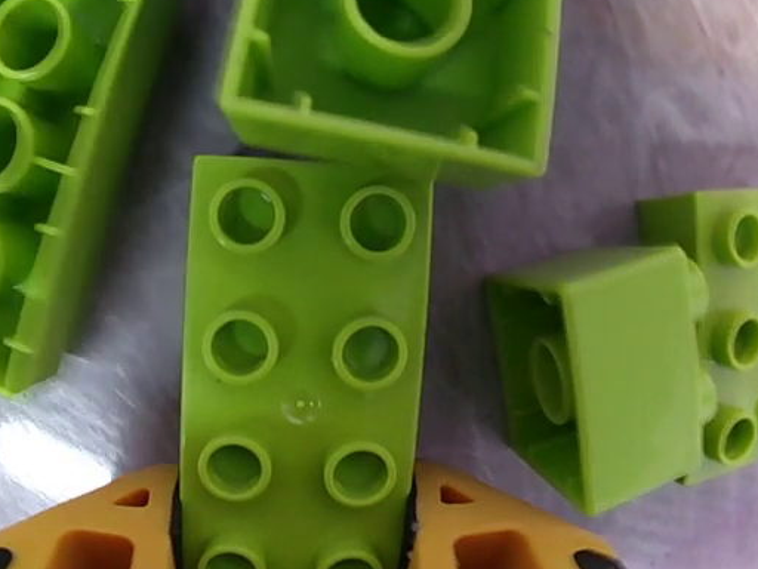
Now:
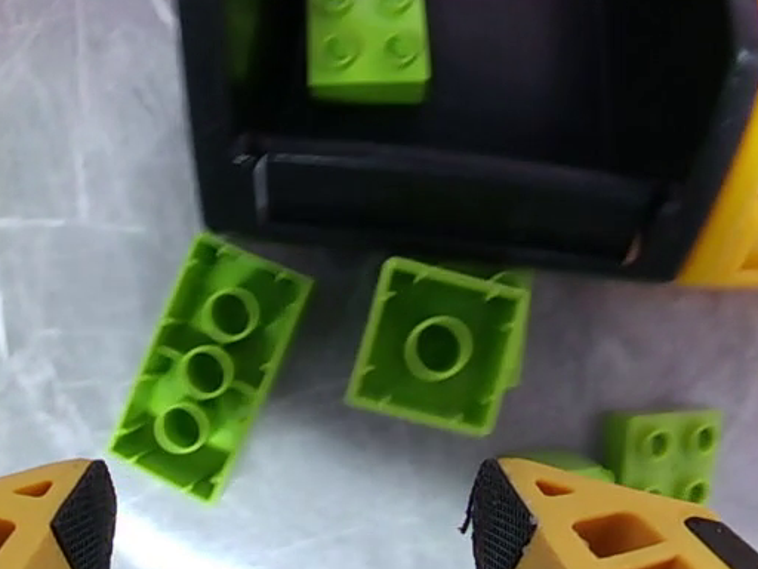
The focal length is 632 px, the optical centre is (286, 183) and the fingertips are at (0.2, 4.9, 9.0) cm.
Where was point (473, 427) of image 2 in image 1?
[503, 157]
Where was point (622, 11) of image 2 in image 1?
out of view
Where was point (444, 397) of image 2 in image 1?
[431, 112]
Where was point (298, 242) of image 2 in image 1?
out of view
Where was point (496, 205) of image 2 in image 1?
out of view
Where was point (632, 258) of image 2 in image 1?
out of view
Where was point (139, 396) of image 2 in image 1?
out of view
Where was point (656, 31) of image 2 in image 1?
out of view
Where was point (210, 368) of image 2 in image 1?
out of view
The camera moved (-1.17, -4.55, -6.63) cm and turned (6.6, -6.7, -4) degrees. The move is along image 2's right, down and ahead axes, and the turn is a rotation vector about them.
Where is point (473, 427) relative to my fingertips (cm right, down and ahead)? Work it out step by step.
In image 1: (503, 157)
Lens distortion: too large to triangulate
Depth ~ 12.1 cm
Right of the camera ~ 3.9 cm
Down from the camera ~ 5.1 cm
Offset = (right, down, depth) - fingertips = (3.9, 5.1, 12.1) - (0.2, 4.9, 9.0) = (3.7, 0.2, 3.1) cm
Between the fingers? no
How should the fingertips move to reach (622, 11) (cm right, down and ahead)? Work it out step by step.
In image 1: out of view, so can't triangulate
Depth ~ 15.9 cm
Right of the camera ~ 9.9 cm
Down from the camera ~ -5.1 cm
Offset = (right, down, depth) - fingertips = (9.9, -5.1, 15.9) - (0.2, 4.9, 9.0) = (9.7, -10.0, 6.9) cm
Between the fingers? no
